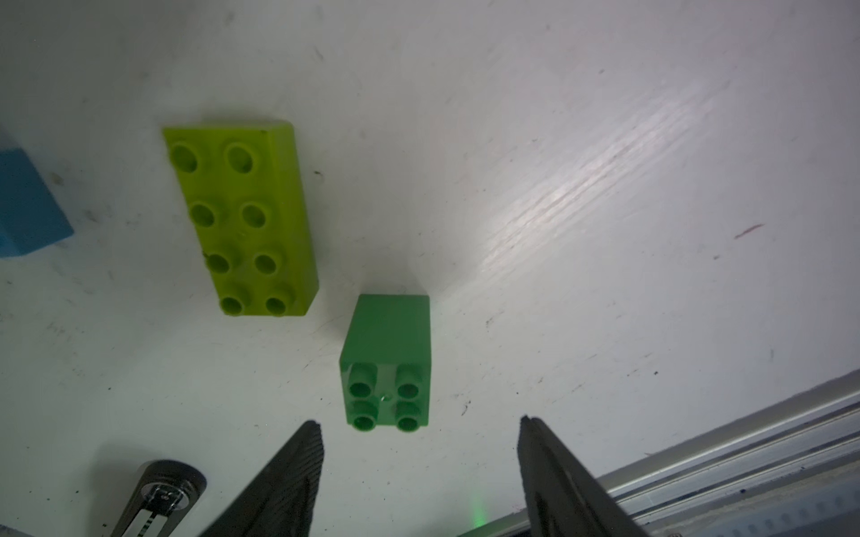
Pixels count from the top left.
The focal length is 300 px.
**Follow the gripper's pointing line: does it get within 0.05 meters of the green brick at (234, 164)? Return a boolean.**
false

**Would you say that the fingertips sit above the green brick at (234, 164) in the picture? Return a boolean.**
false

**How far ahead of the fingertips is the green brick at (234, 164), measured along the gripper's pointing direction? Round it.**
about 0.03 meters

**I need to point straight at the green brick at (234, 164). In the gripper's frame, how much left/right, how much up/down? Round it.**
left by 0.06 meters, up by 0.07 meters

